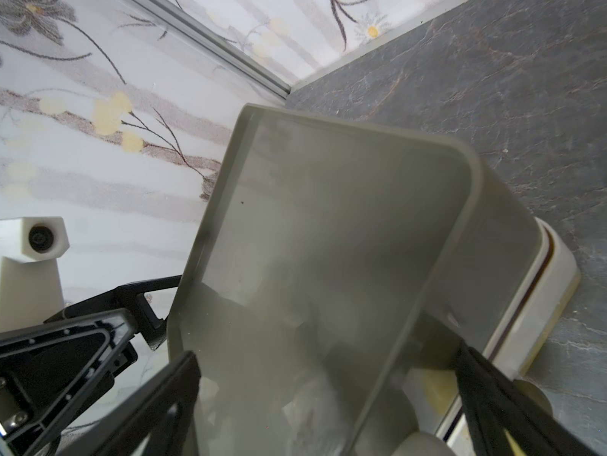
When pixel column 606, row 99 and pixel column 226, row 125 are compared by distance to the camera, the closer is pixel column 606, row 99.
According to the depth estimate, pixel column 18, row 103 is 0.460 metres from the camera.
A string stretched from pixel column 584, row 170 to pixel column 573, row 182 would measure 0.011 metres.
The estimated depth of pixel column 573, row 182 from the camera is 0.193 metres.
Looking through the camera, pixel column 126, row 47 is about 0.526 metres away.
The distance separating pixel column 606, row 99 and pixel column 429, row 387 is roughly 0.269 metres.
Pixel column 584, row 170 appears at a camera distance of 0.189 metres.
